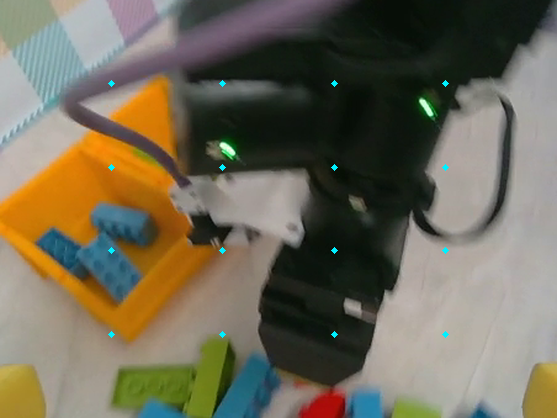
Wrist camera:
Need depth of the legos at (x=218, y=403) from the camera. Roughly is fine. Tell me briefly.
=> Relative to the camera, the legos at (x=218, y=403) sits at a depth of 36 centimetres.
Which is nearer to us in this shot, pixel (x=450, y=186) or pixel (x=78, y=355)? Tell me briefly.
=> Looking at pixel (x=450, y=186) and pixel (x=78, y=355), the camera sits closer to pixel (x=78, y=355).
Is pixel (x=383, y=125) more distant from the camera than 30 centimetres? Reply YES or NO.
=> NO.
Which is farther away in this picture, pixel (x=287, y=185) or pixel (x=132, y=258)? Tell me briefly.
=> Out of pixel (x=287, y=185) and pixel (x=132, y=258), the one further from the camera is pixel (x=132, y=258).
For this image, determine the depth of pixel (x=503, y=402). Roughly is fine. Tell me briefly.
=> The camera is separated from pixel (x=503, y=402) by 35 centimetres.
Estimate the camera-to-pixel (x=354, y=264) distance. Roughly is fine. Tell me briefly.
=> From the lens, pixel (x=354, y=264) is about 25 centimetres away.
